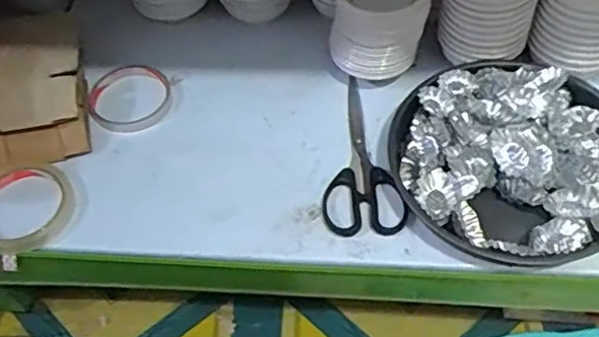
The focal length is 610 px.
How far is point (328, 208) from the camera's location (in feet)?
1.82

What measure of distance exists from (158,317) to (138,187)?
15.2cm

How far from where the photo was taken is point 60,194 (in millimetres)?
571

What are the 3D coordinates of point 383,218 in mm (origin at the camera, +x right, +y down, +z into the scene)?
(74, 44, 541)

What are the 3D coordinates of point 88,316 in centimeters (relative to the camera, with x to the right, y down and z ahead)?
(-22.2, 15.6, 64.6)

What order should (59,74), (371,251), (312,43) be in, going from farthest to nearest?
(312,43) > (59,74) > (371,251)

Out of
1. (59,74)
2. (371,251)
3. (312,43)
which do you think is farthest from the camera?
(312,43)

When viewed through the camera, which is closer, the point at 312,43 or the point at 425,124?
the point at 425,124

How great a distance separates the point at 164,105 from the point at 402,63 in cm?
24.4

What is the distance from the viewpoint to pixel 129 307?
64.8 centimetres

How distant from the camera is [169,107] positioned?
24.76 inches

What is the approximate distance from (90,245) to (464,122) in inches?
14.03

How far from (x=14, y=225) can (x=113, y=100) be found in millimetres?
161

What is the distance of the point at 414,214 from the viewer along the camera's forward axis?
1.768 feet

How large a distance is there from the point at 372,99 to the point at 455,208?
157 mm

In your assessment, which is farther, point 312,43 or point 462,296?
point 312,43

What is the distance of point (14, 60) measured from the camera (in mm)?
608

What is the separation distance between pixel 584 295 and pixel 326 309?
24.4 centimetres

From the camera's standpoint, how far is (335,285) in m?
0.53

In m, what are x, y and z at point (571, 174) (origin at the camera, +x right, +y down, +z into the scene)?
(0.237, 0.005, 0.535)

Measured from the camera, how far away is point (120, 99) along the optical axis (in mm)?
637

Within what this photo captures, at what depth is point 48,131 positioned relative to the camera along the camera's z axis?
23.14 inches

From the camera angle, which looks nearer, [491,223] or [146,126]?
[491,223]
